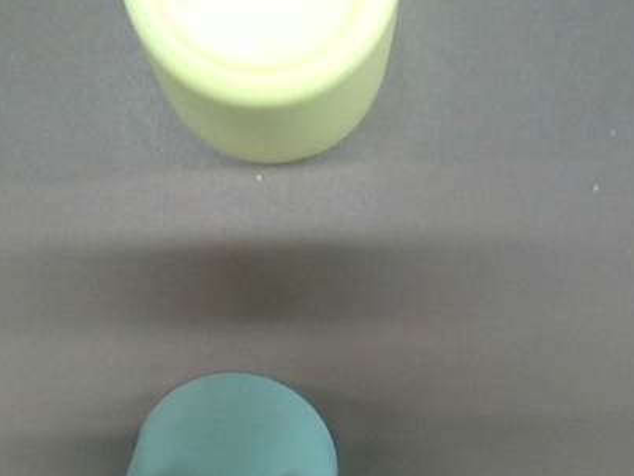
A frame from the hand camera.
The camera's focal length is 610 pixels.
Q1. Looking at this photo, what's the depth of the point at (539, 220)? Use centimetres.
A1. 21.3 centimetres.

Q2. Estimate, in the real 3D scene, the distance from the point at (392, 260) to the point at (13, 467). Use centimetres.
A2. 15.8 centimetres.

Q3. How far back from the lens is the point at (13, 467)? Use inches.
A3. 8.4 inches.

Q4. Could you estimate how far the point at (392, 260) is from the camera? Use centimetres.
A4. 21.2 centimetres.

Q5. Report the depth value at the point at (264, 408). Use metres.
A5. 0.194 metres.

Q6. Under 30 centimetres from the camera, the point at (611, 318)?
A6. Yes.

